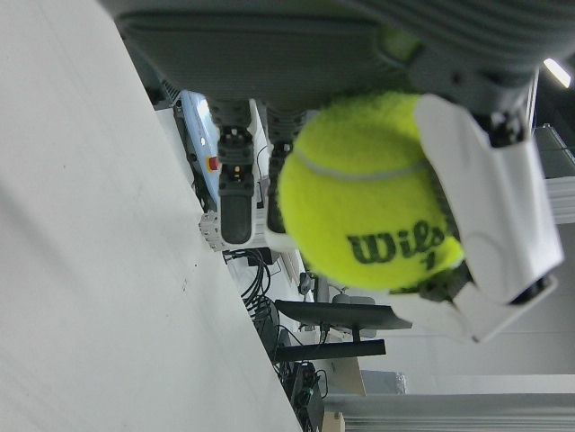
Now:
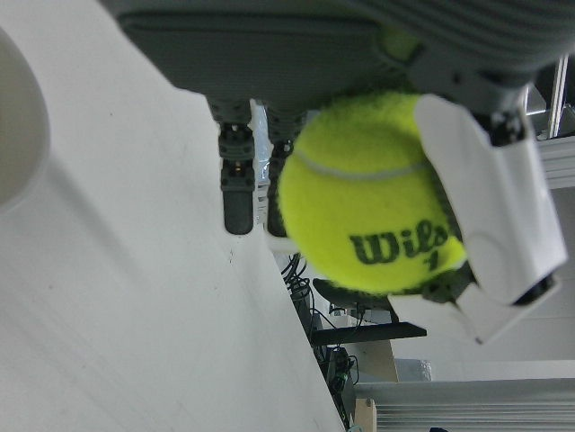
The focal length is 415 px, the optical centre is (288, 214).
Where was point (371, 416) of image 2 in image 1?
[339, 429]
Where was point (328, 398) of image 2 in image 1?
[290, 414]
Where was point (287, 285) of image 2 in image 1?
[250, 306]
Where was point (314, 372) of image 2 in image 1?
[274, 388]
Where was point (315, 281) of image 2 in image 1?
[277, 302]
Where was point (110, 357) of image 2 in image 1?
[55, 386]
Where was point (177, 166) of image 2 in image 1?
[131, 206]
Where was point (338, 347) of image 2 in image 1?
[306, 362]
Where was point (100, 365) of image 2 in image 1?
[44, 394]
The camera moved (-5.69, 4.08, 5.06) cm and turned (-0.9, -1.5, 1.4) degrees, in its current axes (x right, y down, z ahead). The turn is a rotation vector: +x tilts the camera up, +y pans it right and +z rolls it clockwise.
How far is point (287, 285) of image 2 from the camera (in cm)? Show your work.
Same point in image 1: (250, 306)
Lens distortion: small
Corrected for the turn = (250, 306) rotated by (0.9, 1.5, -1.4) degrees = (263, 300)
Parallax in x = 263 - 287 = -24 px
Pixels from centre = 263 - 288 = -25 px
Depth = (focal length * move right - pixels from centre * move ahead) / parallax = (415 * (-5.69) - (-25) * 5.06) / (-24) = (-2361.35 - (-126.5)) / (-24) = -2234.85 / (-24) = 93.1 cm
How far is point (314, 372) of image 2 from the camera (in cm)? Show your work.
Same point in image 1: (274, 388)
Lens distortion: small
Corrected for the turn = (274, 388) rotated by (0.9, 1.5, -1.4) degrees = (289, 380)
Parallax in x = 289 - 314 = -25 px
Pixels from centre = 289 - 288 = 1 px
Depth = (focal length * move right - pixels from centre * move ahead) / parallax = (415 * (-5.69) - 1 * 5.06) / (-25) = (-2361.35 - 5.06) / (-25) = -2366.41 / (-25) = 94.7 cm
